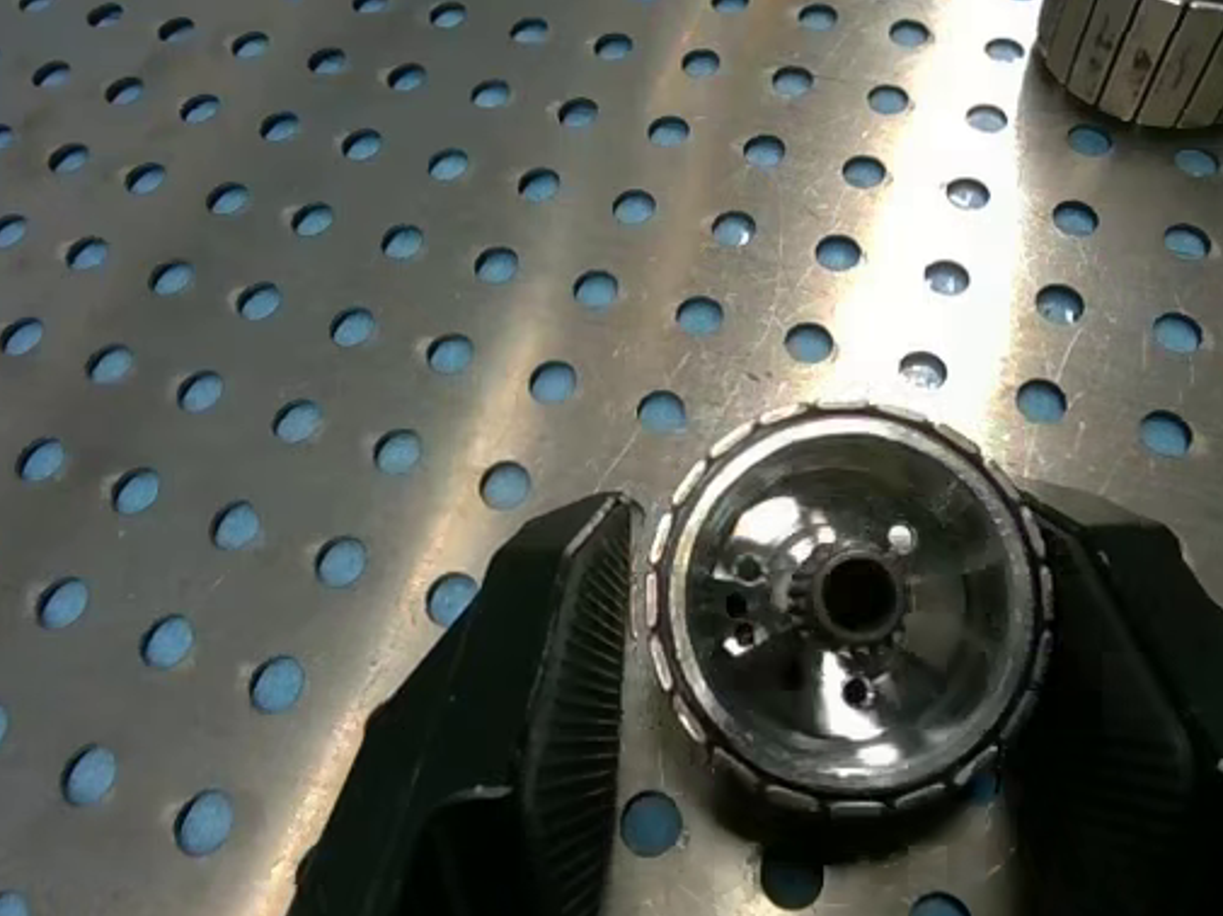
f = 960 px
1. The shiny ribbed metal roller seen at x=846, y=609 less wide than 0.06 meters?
Yes
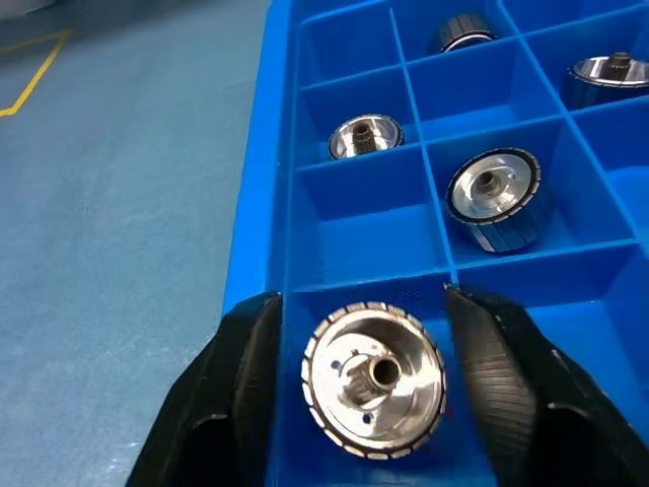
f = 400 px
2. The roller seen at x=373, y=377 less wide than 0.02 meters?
No
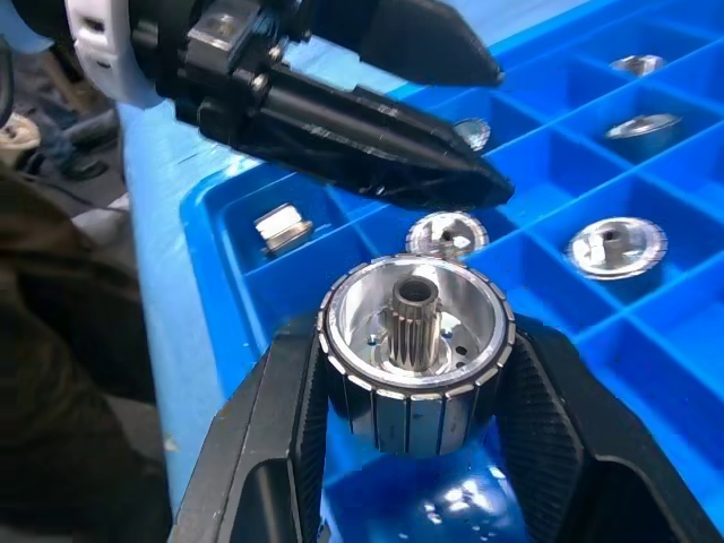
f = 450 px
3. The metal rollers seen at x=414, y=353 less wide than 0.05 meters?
Yes
